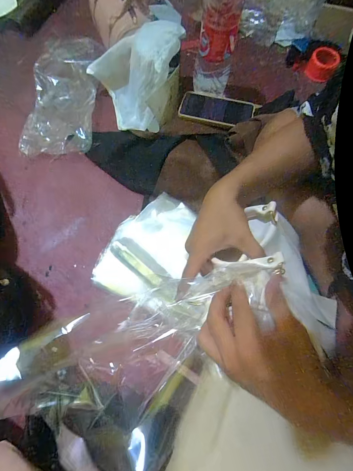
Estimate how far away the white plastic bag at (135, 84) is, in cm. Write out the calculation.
Edges: (152, 21), (152, 133)
Physical size: about 25.3 cm
Apparent size = 133 - 21 = 112 px
Focal length: about 260 px
Depth = focal length * physical size / apparent size = 260 * 25.3 / 112 = 58.7 cm
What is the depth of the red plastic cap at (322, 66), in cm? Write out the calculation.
Edges: (332, 47), (312, 81)
Physical size: about 10.5 cm
Apparent size = sqrt((332 - 312)^2 + (81 - 47)^2) = 39 px
Depth = focal length * physical size / apparent size = 260 * 10.5 / 39 = 70.0 cm
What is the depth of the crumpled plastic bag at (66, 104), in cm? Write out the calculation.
Edges: (70, 38), (54, 155)
Physical size: about 29.9 cm
Apparent size = sqrt((70 - 54)^2 + (155 - 38)^2) = 118 px
Depth = focal length * physical size / apparent size = 260 * 29.9 / 118 = 65.9 cm
